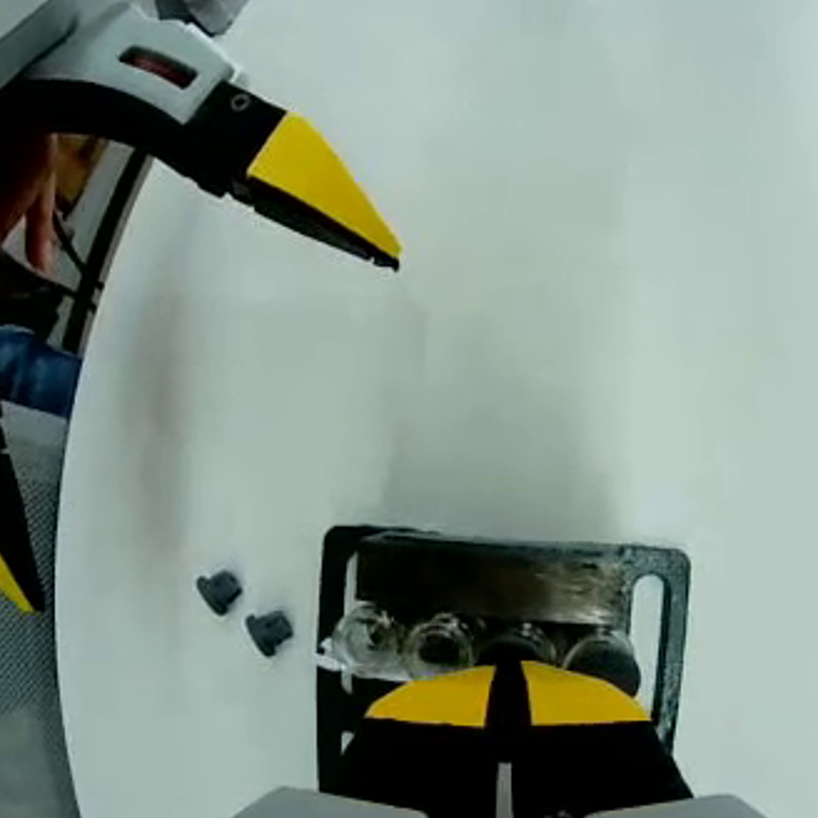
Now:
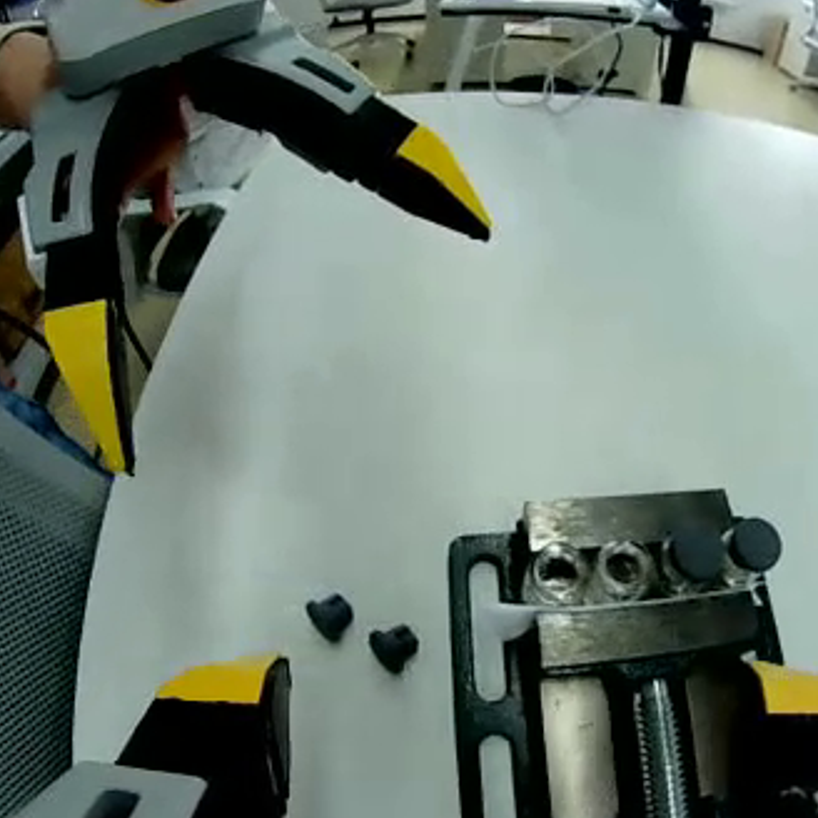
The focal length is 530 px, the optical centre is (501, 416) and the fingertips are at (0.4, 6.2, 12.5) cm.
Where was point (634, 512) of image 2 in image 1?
[488, 570]
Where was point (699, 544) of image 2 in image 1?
[535, 646]
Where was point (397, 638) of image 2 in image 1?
[267, 628]
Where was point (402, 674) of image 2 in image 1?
[273, 658]
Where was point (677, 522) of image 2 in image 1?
[538, 591]
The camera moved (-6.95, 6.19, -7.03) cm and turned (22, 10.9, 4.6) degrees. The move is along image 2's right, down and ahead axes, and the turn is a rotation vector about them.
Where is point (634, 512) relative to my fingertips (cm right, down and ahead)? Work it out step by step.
Same point in image 1: (488, 570)
Lens distortion: small
Without the rotation = (488, 570) rotated by (-22, -10.9, -4.6) degrees = (395, 847)
Shift in y = 847 - 512 = 335 px
Pixels from centre = 847 - 416 = 431 px
Depth = (focal length · move down - pixels from centre · move ahead) / shift = (530 · 6.19 - 431 · (-7.03)) / 335 = (3280.7 - (-3029.93)) / 335 = 6310.63 / 335 = 18.8 cm
Right of the camera ≈ 4.9 cm
Down from the camera ≈ 3.5 cm
From the fingertips = (right, down, depth) - fingertips = (4.9, 3.5, 18.8) - (0.4, 6.2, 12.5) = (4.5, -2.7, 6.3) cm
Between the fingers? no
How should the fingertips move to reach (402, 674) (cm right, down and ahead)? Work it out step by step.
Same point in image 1: (273, 658)
Lens distortion: too large to triangulate
Depth by eye ≈ 18.7 cm
Right of the camera ≈ -3.8 cm
Down from the camera ≈ 10.1 cm
From the fingertips = (right, down, depth) - fingertips = (-3.8, 10.1, 18.7) - (0.4, 6.2, 12.5) = (-4.2, 3.9, 6.2) cm
Between the fingers? no
